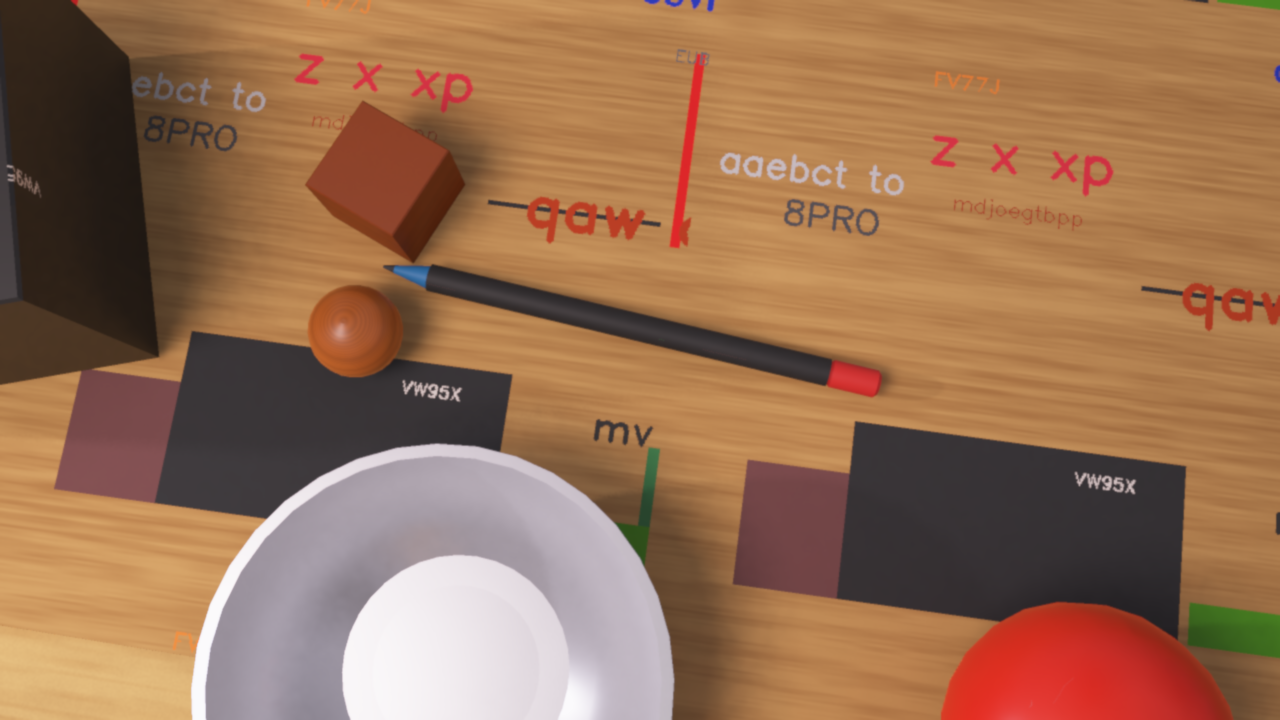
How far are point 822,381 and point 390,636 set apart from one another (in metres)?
0.140

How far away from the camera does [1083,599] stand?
307 millimetres

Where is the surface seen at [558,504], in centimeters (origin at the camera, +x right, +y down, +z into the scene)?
(-2.1, 3.7, 28.2)

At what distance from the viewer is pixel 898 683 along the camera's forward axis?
0.303m

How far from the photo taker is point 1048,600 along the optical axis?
1.006 ft

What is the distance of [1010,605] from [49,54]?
298 millimetres

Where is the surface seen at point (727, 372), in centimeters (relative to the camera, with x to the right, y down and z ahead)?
(2.6, 0.4, 31.8)

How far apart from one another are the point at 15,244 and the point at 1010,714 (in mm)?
253

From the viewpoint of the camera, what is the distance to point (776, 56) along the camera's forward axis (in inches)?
13.23

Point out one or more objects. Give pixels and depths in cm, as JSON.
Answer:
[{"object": "ball", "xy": [355, 330], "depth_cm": 29.5}]

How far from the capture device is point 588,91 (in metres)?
0.334

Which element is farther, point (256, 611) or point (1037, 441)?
point (1037, 441)

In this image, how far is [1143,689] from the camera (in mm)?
244

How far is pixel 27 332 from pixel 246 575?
0.082m

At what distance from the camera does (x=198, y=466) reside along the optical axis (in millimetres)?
314

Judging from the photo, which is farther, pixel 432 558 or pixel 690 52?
pixel 690 52

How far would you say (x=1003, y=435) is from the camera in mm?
315

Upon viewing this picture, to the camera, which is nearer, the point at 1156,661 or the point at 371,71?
the point at 1156,661
